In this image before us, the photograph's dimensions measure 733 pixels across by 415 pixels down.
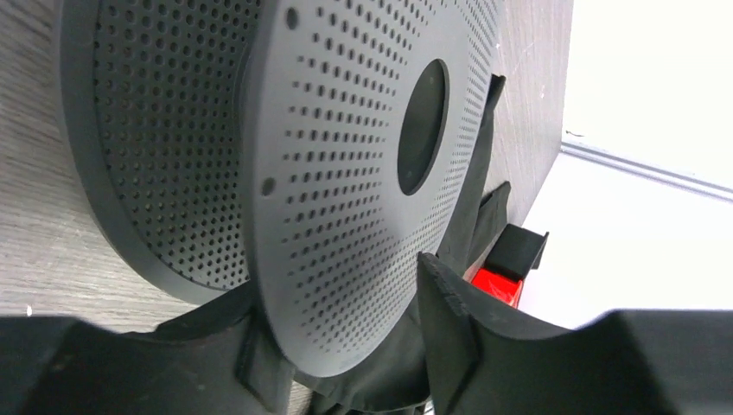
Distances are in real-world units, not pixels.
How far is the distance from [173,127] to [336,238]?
0.080 meters

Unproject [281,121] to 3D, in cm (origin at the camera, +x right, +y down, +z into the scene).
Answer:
(-1.5, -1.6, 6.7)

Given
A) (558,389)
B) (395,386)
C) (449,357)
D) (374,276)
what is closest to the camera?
(558,389)

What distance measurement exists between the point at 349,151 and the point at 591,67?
0.764m

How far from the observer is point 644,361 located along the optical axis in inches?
1.25

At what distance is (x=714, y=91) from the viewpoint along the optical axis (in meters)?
0.605

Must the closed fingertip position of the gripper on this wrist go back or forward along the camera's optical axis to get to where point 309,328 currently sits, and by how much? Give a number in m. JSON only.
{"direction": "back", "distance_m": 0.048}

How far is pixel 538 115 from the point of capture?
62.5cm

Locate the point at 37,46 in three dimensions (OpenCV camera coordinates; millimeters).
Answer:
(-96, -48, 108)

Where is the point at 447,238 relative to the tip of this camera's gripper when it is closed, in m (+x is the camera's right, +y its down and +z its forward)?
(0.081, 0.010, 0.215)

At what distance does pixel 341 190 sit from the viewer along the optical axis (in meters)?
0.093

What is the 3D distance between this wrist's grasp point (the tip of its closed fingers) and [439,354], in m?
0.058

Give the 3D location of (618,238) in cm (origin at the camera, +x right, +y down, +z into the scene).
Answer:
(58.5, 6.6, 85.8)

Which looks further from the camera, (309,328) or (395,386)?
(395,386)

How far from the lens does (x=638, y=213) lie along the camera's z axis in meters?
0.858

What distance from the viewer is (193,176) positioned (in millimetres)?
147

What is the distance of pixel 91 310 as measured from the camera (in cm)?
14.9

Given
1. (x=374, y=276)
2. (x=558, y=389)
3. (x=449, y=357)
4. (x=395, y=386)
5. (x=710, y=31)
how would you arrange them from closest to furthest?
1. (x=558, y=389)
2. (x=449, y=357)
3. (x=374, y=276)
4. (x=395, y=386)
5. (x=710, y=31)

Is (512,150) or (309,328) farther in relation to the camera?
(512,150)

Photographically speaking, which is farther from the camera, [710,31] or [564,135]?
[564,135]

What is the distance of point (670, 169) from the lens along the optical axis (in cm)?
83.9

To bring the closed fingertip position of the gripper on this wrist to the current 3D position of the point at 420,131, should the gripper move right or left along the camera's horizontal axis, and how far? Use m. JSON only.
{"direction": "right", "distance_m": 0.022}

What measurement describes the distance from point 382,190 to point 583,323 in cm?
90.7

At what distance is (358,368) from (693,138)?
0.818 metres

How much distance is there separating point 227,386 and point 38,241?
0.357 ft

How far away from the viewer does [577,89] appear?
0.752 metres

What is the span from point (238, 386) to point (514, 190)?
27.43 inches
